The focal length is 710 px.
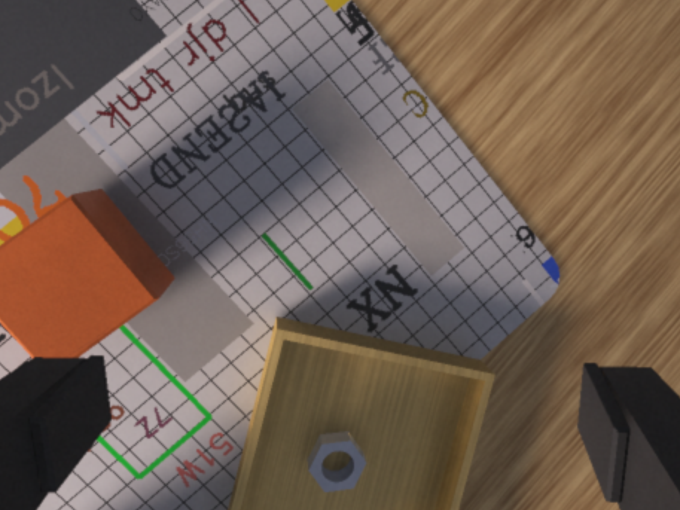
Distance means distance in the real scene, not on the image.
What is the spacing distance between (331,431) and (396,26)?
16.0 cm

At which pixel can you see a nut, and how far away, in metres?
[340,476], 0.283 metres

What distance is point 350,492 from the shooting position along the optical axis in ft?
0.952

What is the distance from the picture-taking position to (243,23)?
0.868 ft

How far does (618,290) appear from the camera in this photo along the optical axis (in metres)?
0.294

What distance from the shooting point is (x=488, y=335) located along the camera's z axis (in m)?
0.290

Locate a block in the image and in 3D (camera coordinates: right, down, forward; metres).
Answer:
[69,277], at (-0.083, 0.007, 0.231)

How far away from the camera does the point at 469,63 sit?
0.903 feet

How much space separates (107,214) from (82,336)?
42 millimetres

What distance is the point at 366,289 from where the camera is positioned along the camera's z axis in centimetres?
28.2

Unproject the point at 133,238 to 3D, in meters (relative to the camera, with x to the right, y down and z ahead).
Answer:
(-0.071, -0.006, 0.258)

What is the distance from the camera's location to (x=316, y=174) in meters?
0.275

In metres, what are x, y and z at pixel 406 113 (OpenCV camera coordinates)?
(0.026, -0.055, 0.274)

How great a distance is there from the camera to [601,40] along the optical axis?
279 millimetres

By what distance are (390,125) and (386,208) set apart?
1.27 inches

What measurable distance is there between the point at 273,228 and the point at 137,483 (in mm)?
111
